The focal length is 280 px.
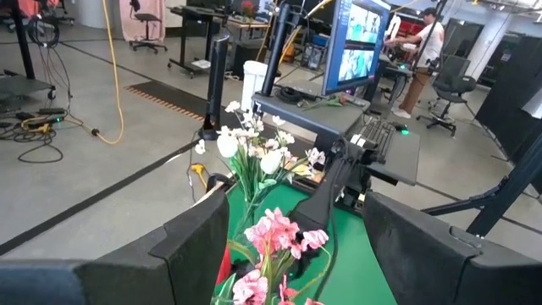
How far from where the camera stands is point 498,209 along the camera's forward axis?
72.6cm

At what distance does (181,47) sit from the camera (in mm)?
4164

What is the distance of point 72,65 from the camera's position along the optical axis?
11.639 ft

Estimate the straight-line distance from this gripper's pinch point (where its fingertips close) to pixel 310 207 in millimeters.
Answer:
379

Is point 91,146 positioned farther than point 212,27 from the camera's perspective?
No

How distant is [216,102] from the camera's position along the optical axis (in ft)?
8.614

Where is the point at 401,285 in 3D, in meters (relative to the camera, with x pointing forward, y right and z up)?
(0.081, 0.038, -0.039)

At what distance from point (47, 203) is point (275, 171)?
187.8 cm

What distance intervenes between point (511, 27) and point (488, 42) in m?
0.329

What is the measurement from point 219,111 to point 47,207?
1.548 metres

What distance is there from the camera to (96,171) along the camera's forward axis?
6.672ft

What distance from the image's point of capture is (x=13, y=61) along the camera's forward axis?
9.897 ft

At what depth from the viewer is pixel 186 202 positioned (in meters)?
1.961

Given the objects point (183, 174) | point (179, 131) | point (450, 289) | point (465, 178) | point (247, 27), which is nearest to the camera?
point (450, 289)

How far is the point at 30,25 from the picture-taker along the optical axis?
2.424m

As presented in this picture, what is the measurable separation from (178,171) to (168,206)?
401mm

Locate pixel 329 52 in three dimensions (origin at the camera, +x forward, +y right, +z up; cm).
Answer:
(102.0, 20.7, 37.9)

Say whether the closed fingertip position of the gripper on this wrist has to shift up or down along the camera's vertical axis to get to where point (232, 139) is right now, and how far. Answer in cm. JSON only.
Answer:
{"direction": "up", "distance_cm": 4.8}

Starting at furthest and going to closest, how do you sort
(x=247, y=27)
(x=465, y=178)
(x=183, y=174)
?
(x=247, y=27) → (x=465, y=178) → (x=183, y=174)

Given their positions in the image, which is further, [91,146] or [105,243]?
[91,146]

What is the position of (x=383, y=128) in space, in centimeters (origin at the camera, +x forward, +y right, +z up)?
(137.1, 55.0, 13.3)

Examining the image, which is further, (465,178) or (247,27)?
(247,27)

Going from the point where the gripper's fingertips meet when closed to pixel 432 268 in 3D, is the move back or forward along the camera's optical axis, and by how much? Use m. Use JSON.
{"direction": "back", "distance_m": 0.042}

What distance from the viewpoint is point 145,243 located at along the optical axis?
64mm

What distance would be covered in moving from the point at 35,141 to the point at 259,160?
248.0cm

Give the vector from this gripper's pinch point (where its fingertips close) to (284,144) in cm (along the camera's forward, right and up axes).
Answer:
(46.6, 1.2, 4.1)

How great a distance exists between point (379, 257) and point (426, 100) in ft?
18.830
